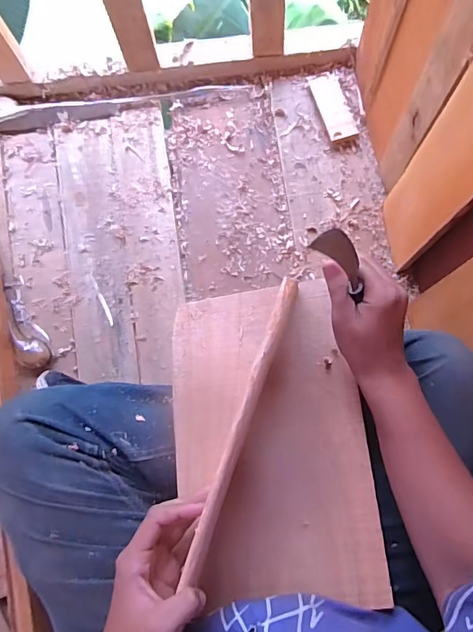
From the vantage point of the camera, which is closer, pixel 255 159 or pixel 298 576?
pixel 298 576

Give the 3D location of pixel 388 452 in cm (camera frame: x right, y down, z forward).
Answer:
(14.5, 13.0, 42.2)

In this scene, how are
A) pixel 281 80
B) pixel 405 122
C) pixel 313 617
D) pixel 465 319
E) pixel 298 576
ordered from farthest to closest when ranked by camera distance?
pixel 281 80 → pixel 405 122 → pixel 465 319 → pixel 298 576 → pixel 313 617

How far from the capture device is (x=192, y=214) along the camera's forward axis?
29.44 inches

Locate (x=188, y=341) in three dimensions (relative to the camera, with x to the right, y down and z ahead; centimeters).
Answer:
(-5.5, 3.0, 53.0)

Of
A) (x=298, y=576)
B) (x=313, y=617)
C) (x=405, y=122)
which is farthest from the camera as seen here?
(x=405, y=122)

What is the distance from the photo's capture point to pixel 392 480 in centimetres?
42.2

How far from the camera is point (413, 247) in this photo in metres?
0.619

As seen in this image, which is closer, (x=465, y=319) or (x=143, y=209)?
(x=465, y=319)

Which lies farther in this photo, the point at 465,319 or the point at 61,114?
the point at 61,114

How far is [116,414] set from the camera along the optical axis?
0.504 m

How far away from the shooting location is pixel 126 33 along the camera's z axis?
69.0 cm

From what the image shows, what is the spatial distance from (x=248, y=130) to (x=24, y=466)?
600mm

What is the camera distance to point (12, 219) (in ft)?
2.485

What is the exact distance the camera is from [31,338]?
2.342 feet

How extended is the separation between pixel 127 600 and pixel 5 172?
679 mm

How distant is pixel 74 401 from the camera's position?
0.499 m

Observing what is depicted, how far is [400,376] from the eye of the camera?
41.4 cm

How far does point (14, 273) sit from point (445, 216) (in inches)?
24.86

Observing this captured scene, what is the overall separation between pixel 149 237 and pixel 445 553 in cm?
59.1

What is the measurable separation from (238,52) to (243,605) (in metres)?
0.766

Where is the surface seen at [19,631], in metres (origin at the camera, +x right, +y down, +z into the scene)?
(-0.265, 0.389, 0.570)

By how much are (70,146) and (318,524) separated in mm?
684
